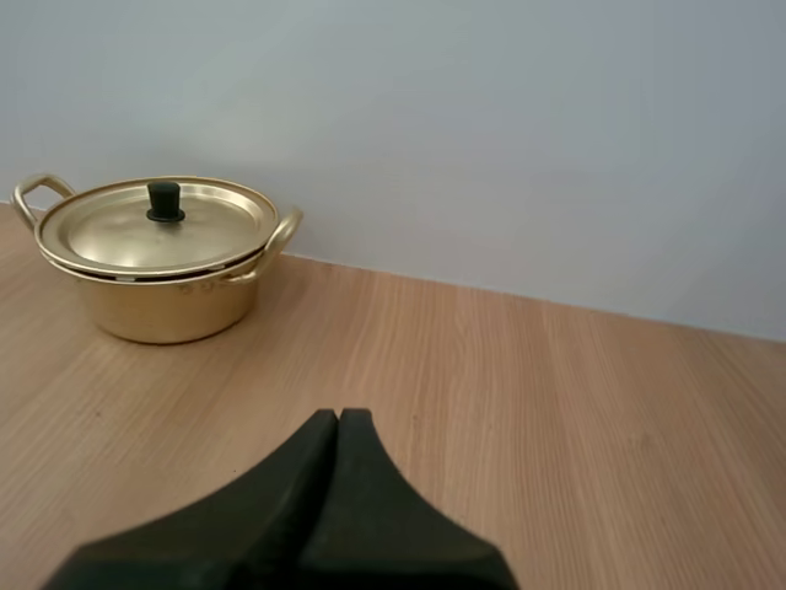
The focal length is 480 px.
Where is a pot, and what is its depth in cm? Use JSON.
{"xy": [165, 273], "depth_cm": 30.4}
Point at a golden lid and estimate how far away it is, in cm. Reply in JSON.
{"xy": [170, 226], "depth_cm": 35.2}
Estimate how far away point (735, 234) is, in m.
0.417
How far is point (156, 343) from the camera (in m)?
0.351
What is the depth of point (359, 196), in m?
0.449
